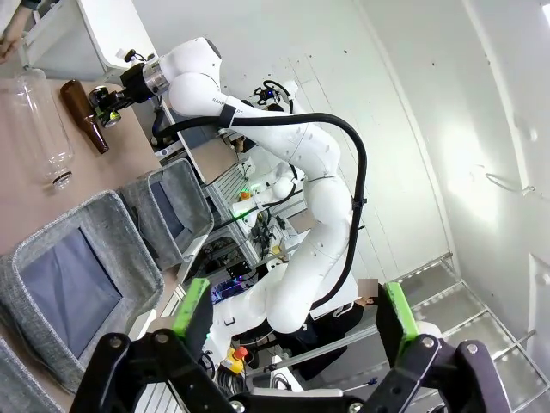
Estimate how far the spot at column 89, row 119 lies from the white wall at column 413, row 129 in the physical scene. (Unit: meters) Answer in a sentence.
The estimated distance from the spot at column 89, row 119 to the white wall at column 413, row 129 is 3.31 meters.
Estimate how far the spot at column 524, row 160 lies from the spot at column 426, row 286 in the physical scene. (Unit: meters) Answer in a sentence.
The estimated distance from the spot at column 524, row 160 to the spot at column 426, row 286 is 2.29 meters.
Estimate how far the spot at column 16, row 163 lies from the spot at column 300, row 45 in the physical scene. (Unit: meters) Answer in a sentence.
The estimated distance from the spot at column 16, row 163 to the spot at column 300, row 45 is 3.11 meters.
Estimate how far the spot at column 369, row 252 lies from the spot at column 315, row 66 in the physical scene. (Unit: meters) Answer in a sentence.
The estimated distance from the spot at column 369, row 252 to the spot at column 315, row 66 is 2.21 meters.
